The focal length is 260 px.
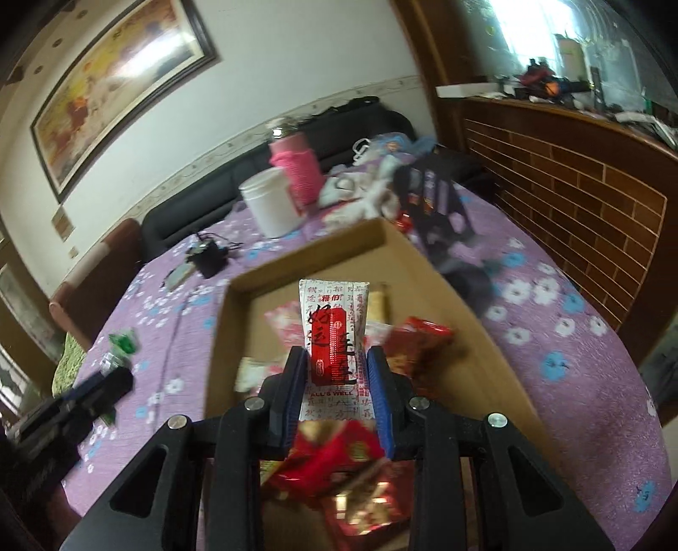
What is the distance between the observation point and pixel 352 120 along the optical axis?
1244 mm

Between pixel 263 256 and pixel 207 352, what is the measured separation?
181mm

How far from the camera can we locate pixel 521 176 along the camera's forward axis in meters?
0.693

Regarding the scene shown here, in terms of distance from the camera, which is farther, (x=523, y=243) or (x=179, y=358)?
(x=179, y=358)

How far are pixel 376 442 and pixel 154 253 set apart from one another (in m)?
1.826

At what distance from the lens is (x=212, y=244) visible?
1.380 ft

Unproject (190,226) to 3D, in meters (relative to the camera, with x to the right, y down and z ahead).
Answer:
(-0.909, -0.364, 1.409)

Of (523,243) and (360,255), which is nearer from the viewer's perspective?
(523,243)

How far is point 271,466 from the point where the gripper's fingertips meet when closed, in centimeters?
8.8

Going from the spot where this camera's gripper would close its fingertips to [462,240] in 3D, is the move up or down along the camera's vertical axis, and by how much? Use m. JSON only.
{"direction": "up", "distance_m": 0.072}

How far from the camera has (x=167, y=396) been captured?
0.241 metres

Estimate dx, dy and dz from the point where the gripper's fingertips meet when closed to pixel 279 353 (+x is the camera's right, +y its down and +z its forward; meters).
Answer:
(-0.055, 0.028, 0.109)

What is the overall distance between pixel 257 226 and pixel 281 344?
13.46 inches

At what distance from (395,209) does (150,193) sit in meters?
1.913

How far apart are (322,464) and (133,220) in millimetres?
2148

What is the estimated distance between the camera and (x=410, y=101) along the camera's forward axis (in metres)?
1.331

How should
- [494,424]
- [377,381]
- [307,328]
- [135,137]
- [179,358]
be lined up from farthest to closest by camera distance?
1. [135,137]
2. [179,358]
3. [307,328]
4. [377,381]
5. [494,424]

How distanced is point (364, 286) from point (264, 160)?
1.424 meters

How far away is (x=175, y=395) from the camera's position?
0.240 metres

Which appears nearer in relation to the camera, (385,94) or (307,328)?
(307,328)

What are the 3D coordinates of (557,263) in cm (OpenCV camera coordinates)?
(76.2, -7.5, 65.6)

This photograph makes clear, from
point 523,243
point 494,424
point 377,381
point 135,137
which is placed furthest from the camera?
point 135,137

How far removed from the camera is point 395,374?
0.094m

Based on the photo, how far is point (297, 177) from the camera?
0.464 m

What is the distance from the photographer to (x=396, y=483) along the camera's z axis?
108 mm

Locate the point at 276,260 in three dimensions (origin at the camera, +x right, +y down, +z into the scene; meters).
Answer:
(-0.071, -0.030, 0.300)

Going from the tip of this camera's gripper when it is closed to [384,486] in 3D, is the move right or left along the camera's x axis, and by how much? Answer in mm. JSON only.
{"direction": "right", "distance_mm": 25}
